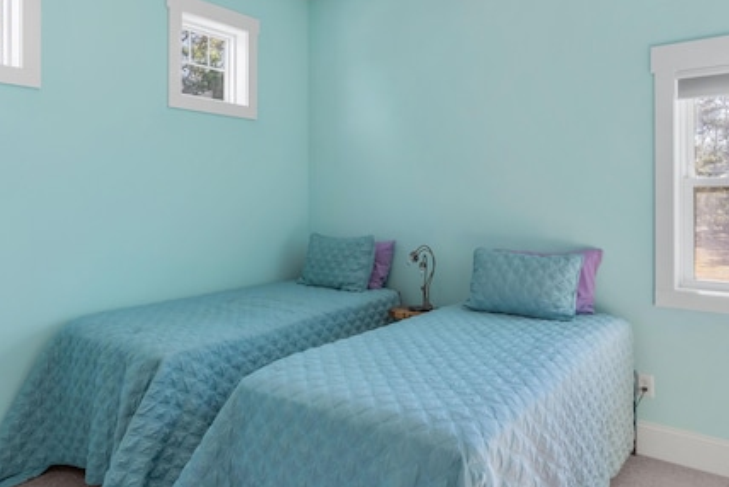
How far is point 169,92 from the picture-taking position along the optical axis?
3287mm

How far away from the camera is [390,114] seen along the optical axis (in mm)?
3757

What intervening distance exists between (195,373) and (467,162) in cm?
202

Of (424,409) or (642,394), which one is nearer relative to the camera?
(424,409)

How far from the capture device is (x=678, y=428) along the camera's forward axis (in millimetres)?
2774

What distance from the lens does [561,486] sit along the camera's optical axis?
6.11 feet

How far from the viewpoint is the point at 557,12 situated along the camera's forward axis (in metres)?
2.99

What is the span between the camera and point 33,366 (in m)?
2.79

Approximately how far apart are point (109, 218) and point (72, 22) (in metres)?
1.05

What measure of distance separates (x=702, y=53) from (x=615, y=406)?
1.71 m

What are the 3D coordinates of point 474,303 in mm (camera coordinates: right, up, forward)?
(590, -316, 2970)

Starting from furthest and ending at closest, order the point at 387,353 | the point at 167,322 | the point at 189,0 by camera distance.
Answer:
the point at 189,0
the point at 167,322
the point at 387,353

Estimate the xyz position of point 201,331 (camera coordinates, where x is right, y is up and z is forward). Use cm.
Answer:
(-76, -40, 262)

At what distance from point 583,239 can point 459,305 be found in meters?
0.77

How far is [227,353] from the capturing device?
249 centimetres

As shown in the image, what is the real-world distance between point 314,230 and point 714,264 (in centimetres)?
266

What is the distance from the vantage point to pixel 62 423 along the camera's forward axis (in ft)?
8.96

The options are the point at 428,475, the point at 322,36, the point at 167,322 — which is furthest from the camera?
the point at 322,36

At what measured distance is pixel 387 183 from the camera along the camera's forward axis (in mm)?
3832

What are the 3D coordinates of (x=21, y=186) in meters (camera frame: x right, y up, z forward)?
(-1.67, 0.28, 2.69)

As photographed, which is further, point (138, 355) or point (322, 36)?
point (322, 36)

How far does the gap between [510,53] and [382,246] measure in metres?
1.49

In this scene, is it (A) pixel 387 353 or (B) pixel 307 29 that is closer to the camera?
(A) pixel 387 353
